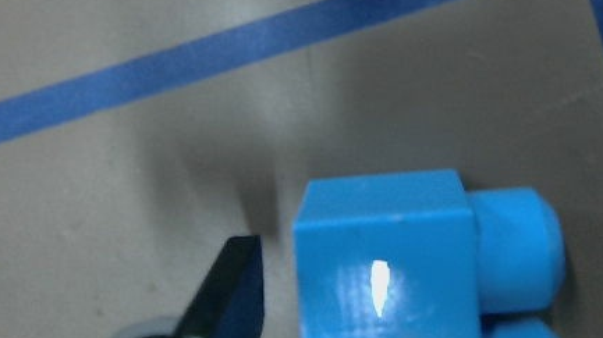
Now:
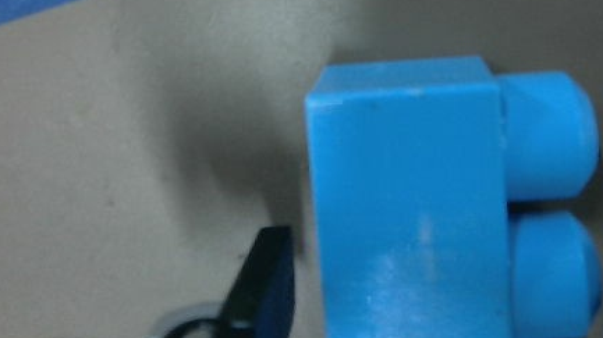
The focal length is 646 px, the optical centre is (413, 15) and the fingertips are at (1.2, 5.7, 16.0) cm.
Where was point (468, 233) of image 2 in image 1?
out of view
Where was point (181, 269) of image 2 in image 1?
out of view
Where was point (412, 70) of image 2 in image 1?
[392, 188]
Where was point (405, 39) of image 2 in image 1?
[386, 154]
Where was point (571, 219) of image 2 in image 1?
[541, 325]
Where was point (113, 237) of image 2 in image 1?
out of view
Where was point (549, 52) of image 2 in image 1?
[519, 163]
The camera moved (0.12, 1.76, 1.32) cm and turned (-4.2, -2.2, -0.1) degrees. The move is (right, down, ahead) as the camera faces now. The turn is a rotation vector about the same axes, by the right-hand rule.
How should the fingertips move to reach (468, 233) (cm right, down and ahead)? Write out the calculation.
Same point in image 1: out of view, so can't triangulate
Depth by eye: about 12.7 cm
Right of the camera = (x - centre x) * depth / focal length = (468 - 413) * 12.7 / 646 = 1.1 cm
Down from the camera = (y - centre y) * depth / focal length = (233 - 15) * 12.7 / 646 = 4.3 cm
From the fingertips = (right, down, depth) - fingertips = (1.1, 4.3, 12.7) - (1.2, 5.7, 16.0) = (-0.1, -1.4, -3.3) cm
If I closed now, would that point be between the fingertips? no
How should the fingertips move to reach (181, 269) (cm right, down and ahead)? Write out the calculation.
Same point in image 1: out of view, so can't triangulate
Depth by eye: about 16.1 cm
Right of the camera = (x - centre x) * depth / focal length = (181 - 413) * 16.1 / 646 = -5.8 cm
Down from the camera = (y - centre y) * depth / focal length = (269 - 15) * 16.1 / 646 = 6.3 cm
From the fingertips = (right, down, depth) - fingertips = (-5.8, 6.3, 16.1) - (1.2, 5.7, 16.0) = (-7.0, 0.6, 0.1) cm
If I closed now, would that point be between the fingertips? no
